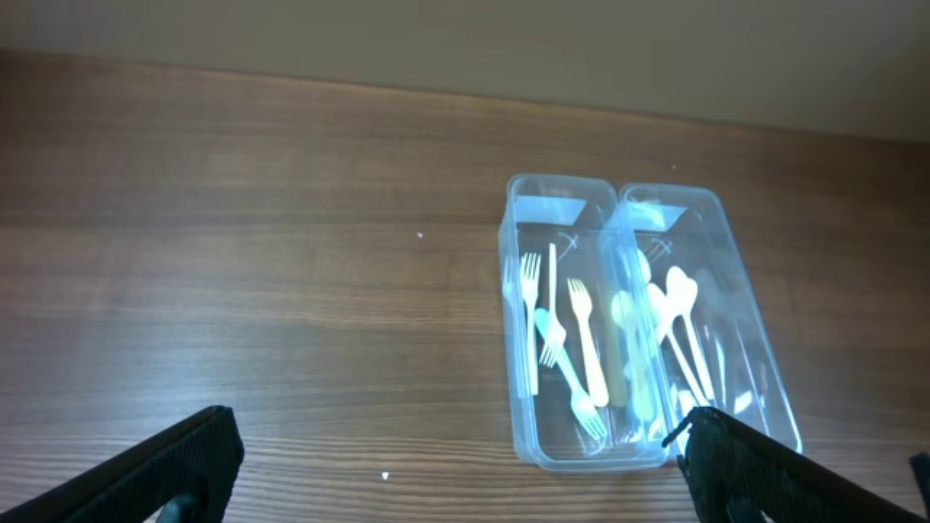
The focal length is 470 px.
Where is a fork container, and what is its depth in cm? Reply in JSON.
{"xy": [663, 220], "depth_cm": 62.6}
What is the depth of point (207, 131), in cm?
62.2
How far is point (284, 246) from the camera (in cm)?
56.5
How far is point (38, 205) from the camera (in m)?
0.54
